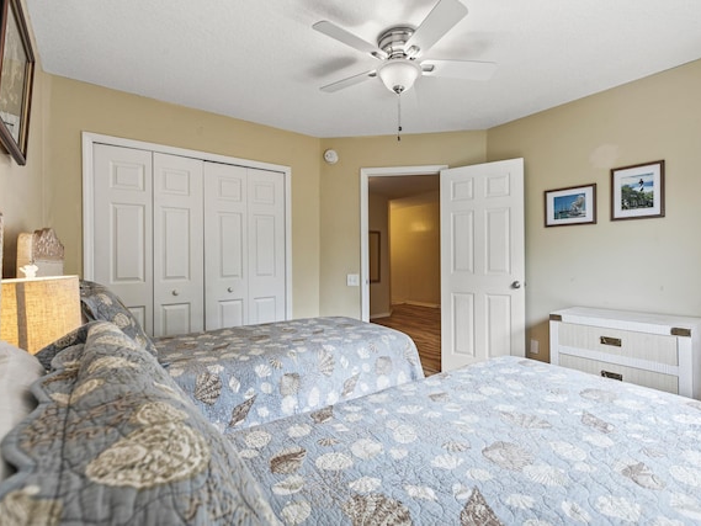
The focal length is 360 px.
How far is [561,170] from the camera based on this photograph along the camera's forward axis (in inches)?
120

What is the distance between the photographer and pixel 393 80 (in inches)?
79.5

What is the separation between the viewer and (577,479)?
2.68 ft

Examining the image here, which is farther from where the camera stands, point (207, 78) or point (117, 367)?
point (207, 78)

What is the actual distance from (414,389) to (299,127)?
2.97m

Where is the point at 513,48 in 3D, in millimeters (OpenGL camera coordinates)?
(996, 1308, -2190)

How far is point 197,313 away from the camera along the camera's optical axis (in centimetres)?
325

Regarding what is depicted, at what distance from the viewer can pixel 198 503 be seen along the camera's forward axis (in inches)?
16.0

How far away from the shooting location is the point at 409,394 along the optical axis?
1365 mm

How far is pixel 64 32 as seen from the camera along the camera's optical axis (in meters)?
2.11

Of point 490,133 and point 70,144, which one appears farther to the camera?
point 490,133

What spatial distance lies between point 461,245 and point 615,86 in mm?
1699

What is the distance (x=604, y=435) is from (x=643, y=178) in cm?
234

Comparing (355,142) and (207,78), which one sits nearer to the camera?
(207,78)

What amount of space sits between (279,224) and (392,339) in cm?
195

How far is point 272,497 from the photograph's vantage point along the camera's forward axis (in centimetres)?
79

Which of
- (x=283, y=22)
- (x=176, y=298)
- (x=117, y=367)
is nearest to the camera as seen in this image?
(x=117, y=367)

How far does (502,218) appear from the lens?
327 centimetres

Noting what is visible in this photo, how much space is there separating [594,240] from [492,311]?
102cm

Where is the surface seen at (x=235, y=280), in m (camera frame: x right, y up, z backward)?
(-1.08, -0.16, -3.48)

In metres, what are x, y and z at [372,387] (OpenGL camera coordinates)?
(0.13, -0.72, -2.12)

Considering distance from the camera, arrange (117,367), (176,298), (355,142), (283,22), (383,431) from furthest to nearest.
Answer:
(355,142) → (176,298) → (283,22) → (383,431) → (117,367)

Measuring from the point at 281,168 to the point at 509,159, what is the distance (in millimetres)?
2227
